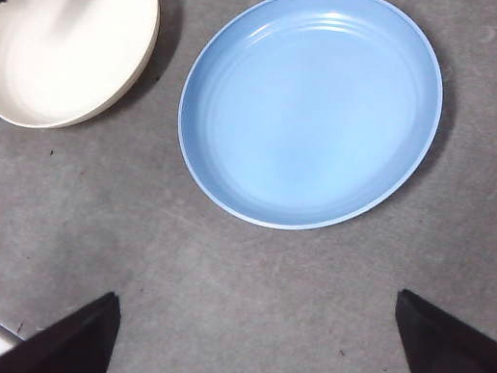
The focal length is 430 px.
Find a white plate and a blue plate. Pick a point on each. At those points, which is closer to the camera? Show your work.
White plate: pixel (67, 43), depth: about 43.7 cm
Blue plate: pixel (310, 106), depth: about 35.1 cm
Comparison: 35.1 < 43.7
Answer: blue plate
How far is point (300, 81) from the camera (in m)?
0.358
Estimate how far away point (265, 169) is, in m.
0.345
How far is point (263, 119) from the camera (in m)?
0.358
